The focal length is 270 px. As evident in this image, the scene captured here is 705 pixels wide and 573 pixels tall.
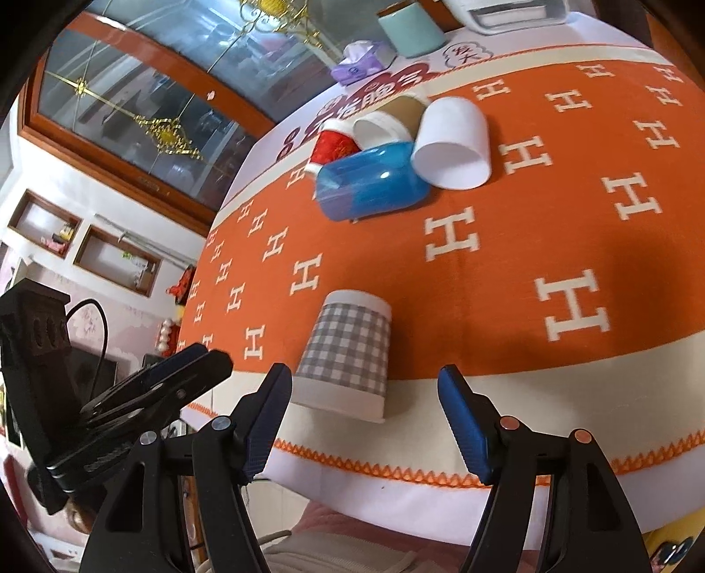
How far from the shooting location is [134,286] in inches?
62.23

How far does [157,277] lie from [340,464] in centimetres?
218.2

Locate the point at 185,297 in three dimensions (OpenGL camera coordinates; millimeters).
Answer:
(-1248, 21, -1623)

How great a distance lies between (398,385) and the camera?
0.825 feet

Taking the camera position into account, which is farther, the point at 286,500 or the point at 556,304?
the point at 286,500

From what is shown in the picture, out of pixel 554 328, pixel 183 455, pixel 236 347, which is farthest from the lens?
pixel 236 347

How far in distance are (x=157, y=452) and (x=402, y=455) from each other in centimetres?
21.8

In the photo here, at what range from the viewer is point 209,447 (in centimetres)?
6.2

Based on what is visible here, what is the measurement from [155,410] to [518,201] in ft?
1.188

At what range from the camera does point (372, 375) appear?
213 mm

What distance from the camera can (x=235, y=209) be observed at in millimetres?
740

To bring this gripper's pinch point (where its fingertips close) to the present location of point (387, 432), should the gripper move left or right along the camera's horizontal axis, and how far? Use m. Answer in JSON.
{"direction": "right", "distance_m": 0.023}

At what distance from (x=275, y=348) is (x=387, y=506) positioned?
10.50 inches

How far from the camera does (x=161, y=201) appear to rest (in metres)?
1.397

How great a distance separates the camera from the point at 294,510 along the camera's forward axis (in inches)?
43.68

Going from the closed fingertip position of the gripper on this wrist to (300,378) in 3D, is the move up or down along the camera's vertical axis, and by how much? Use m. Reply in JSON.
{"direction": "down", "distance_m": 0.028}

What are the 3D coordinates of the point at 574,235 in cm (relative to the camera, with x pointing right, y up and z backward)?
(19.7, 6.1, -18.8)

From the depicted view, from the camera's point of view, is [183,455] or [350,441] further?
[350,441]

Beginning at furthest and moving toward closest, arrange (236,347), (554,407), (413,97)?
1. (236,347)
2. (413,97)
3. (554,407)

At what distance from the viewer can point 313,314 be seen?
35.8cm

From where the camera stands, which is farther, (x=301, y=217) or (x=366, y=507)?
(x=301, y=217)

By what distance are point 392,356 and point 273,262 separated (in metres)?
0.307

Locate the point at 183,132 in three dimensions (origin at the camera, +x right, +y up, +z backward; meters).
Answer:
(-0.925, 0.871, -0.967)

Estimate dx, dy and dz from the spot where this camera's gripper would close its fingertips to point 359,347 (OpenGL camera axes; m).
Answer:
(-0.003, -0.002, -0.092)

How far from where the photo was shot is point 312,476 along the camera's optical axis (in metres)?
0.269

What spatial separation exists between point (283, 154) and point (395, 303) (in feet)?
2.103

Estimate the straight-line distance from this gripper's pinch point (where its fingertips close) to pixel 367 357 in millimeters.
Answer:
89
